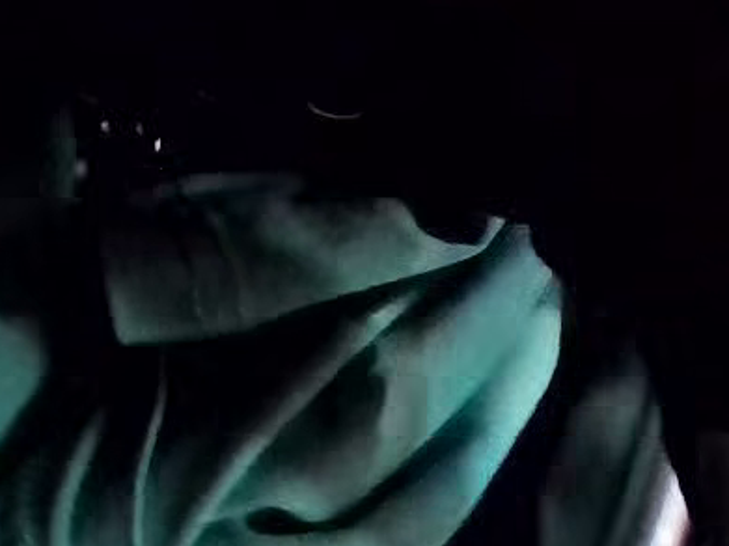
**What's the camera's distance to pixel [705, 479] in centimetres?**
9.4

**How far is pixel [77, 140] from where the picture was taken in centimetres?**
8.8

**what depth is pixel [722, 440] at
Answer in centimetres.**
8.3

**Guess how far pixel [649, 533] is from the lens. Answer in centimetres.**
14.1

